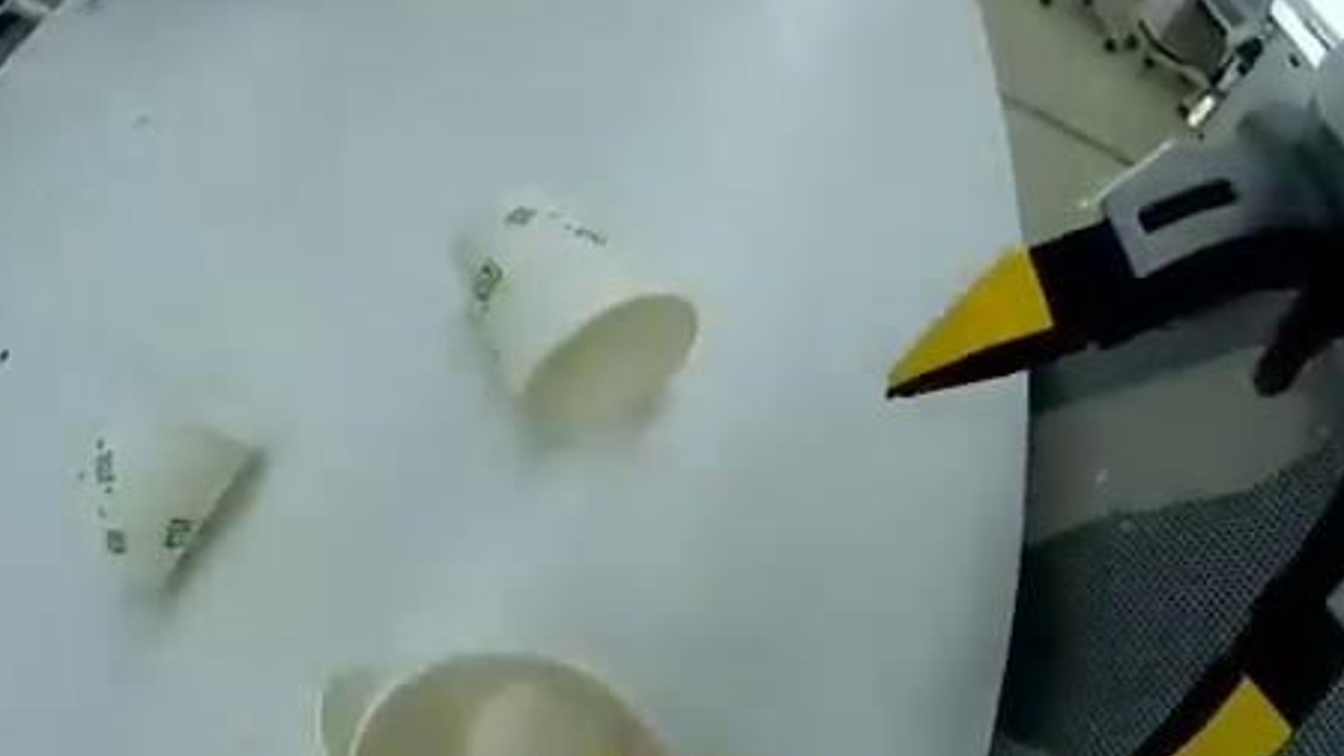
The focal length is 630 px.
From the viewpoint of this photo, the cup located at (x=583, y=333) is 19.4 cm away.
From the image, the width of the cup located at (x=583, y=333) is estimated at 5.8 cm.
